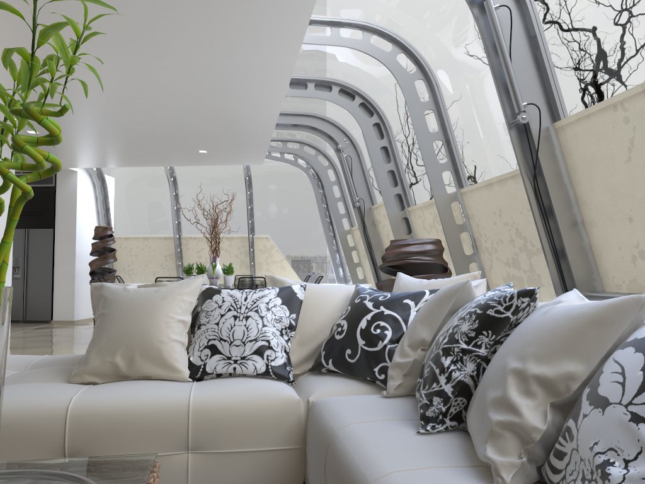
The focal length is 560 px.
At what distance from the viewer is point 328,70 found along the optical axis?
6310 mm

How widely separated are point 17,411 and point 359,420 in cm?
131

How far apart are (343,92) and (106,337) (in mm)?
4900

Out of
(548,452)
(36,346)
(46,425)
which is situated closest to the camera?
(548,452)

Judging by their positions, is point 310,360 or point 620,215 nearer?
point 310,360

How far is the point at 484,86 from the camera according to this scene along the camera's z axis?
4379 millimetres

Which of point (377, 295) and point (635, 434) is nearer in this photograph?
point (635, 434)

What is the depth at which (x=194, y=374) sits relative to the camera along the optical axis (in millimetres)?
2576

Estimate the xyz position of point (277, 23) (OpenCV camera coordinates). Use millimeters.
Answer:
(-349, -1697, 4330)

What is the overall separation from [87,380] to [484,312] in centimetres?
181

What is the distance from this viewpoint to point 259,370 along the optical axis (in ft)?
8.28

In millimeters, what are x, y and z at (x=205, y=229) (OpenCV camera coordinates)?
(-2458, -270, 11686)

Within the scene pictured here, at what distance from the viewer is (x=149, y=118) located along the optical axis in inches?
276

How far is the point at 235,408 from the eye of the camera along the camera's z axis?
2.25 metres

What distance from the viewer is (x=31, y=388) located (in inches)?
92.1

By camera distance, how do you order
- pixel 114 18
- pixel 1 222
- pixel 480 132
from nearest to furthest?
pixel 114 18 → pixel 480 132 → pixel 1 222

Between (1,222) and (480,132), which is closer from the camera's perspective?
(480,132)

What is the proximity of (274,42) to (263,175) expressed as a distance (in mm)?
6627

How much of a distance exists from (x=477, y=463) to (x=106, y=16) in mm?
4122

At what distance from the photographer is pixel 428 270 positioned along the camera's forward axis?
4.65m

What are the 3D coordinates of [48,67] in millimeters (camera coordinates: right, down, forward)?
(-548, -350, 1119)

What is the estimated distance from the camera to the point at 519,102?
3522mm

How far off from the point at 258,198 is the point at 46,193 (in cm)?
406
